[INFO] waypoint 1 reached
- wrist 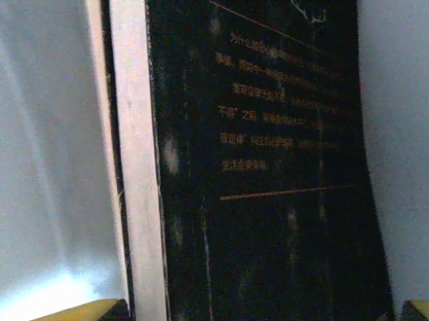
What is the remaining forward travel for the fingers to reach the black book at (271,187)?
Close to 2.6 cm.
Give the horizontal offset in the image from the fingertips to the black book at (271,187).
Maybe 0.2 cm right.
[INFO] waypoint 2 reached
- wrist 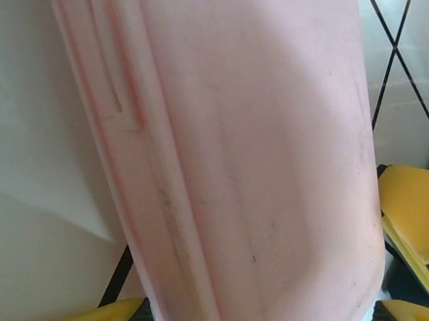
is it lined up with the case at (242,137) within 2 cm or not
no
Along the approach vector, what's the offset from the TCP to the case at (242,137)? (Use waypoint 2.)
1.2 cm or so.
